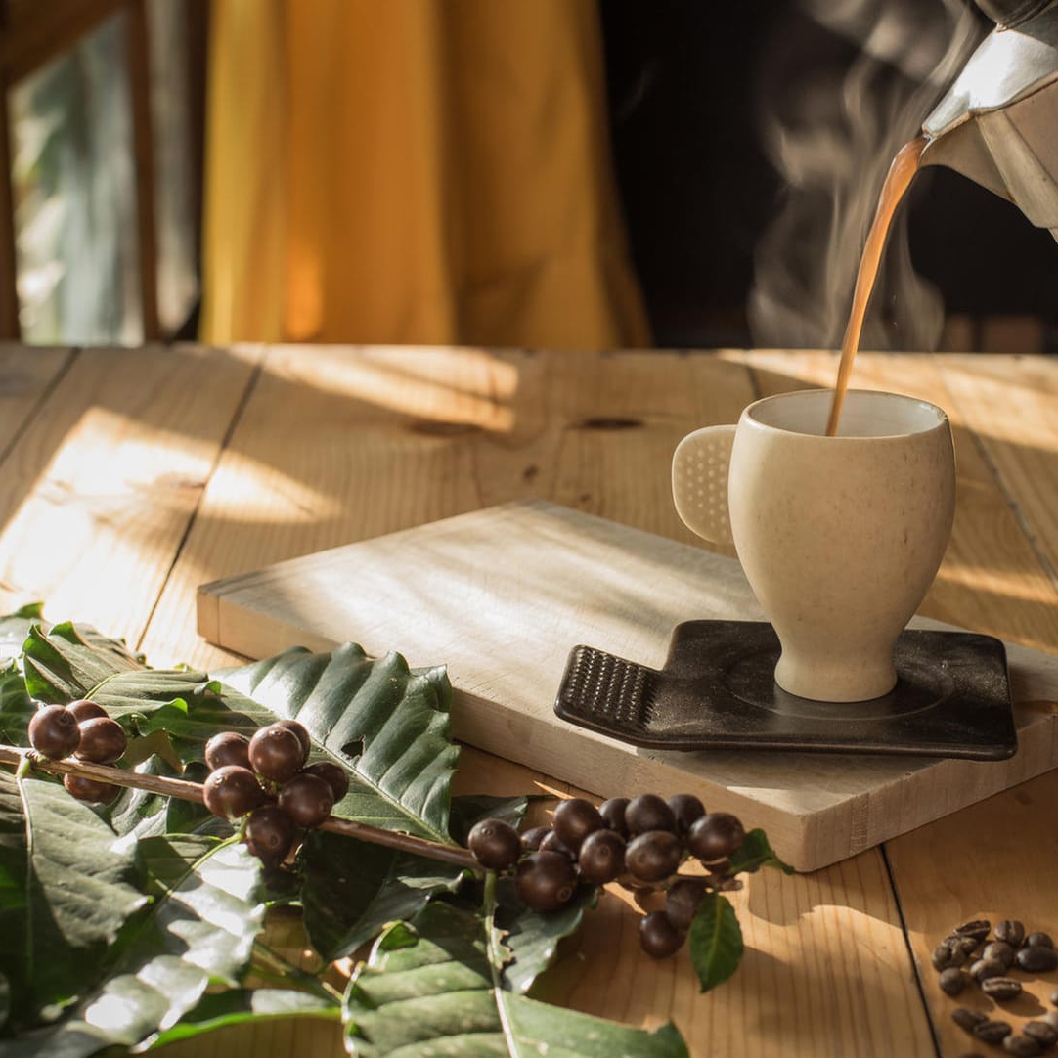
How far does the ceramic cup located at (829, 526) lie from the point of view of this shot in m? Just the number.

0.777

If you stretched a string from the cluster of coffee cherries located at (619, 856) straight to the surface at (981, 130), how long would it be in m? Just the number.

0.245

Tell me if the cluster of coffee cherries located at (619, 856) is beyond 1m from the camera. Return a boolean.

False

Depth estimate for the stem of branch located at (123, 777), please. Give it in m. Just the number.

0.713

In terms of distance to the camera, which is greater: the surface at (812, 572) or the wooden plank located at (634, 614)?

wooden plank located at (634, 614)

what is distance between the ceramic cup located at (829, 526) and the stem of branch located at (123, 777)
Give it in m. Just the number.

0.218

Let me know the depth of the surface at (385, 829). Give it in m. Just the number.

0.717

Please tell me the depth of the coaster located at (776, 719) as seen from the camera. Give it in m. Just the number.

0.793

